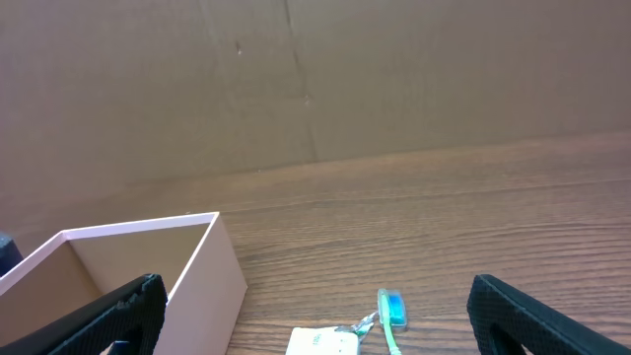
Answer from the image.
**Question:** Compare the depth of point <344, 33> and point <108, 175>; which is closer to the camera?
**Answer:** point <344, 33>

**Question:** Does point <212, 340> or point <163, 210> sit farther from the camera?
**Answer:** point <163, 210>

**Question:** For point <614, 132> and point <405, 309>, which is farther from the camera?
**Answer:** point <614, 132>

**Question:** How far is point <230, 129> from where the picture was taken (m)? Digits only.
**Answer:** 0.64

